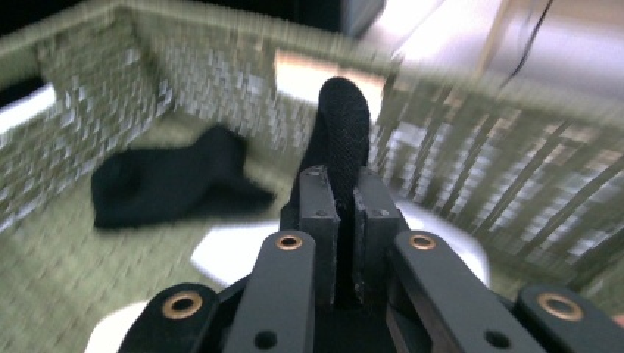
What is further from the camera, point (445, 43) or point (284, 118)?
point (445, 43)

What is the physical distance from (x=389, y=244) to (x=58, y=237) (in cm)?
27.3

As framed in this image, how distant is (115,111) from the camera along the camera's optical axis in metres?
0.285

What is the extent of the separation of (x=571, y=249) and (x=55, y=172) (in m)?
0.377

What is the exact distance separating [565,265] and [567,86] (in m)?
1.590

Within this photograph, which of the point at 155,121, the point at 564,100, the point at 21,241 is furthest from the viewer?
the point at 155,121

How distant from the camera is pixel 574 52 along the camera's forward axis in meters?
1.538

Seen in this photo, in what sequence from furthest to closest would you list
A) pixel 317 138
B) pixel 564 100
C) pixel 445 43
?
pixel 445 43 > pixel 564 100 > pixel 317 138

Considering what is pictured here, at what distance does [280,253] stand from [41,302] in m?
0.236

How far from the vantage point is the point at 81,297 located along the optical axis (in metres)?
0.212

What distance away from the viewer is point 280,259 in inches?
2.61

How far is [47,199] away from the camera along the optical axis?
0.870 feet

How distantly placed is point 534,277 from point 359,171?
0.546 ft

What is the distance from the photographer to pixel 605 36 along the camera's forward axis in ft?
5.266

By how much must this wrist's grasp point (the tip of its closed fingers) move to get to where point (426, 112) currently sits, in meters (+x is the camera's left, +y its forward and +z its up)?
(-0.056, 0.067, 0.042)

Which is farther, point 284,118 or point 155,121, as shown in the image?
point 155,121

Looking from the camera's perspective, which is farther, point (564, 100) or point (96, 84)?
point (96, 84)

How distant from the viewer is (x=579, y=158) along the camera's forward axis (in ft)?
0.495

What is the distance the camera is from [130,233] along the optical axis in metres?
0.243

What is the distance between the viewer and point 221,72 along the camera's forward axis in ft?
0.837

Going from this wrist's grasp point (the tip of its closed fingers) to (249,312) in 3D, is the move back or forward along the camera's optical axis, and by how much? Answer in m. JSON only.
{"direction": "back", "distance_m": 0.059}

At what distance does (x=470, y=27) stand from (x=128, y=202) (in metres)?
1.986

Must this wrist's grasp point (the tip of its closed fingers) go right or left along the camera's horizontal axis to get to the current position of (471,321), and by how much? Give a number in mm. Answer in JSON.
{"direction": "right", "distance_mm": 17}

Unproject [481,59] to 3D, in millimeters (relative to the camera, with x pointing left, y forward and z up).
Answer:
(-713, 1328, 487)

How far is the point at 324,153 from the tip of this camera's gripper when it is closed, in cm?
1.8

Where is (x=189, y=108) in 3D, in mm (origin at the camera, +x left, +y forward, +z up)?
(125, 327, 70)

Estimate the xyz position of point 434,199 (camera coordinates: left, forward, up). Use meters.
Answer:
(-0.087, 0.224, -0.016)
